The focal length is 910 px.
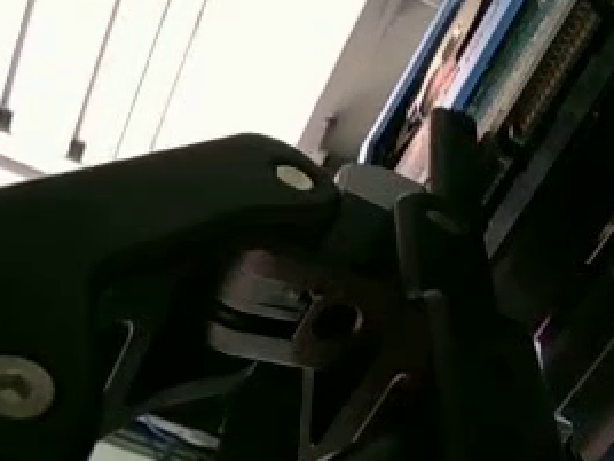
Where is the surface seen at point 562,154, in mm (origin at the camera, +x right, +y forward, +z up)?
(38, 131, 11)

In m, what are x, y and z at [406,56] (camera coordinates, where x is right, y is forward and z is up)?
(0.051, 0.462, 0.088)

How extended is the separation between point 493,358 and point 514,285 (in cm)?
4.8

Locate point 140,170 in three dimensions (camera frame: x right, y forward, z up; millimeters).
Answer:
(-18, 104, 6)

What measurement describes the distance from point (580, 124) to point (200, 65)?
0.379 m

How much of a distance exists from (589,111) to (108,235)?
7.1 centimetres

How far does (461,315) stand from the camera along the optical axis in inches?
3.86

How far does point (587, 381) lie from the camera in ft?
0.423

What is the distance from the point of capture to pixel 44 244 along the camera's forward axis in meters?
0.089

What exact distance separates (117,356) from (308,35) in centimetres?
39.3

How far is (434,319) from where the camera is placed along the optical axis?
0.096 metres

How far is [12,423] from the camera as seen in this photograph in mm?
71

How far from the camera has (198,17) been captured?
18.82 inches

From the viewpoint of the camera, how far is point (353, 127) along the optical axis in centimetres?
48.4

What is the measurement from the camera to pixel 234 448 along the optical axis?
1299mm

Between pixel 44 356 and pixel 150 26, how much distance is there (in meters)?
0.426

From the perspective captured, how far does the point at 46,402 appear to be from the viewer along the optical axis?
0.073m
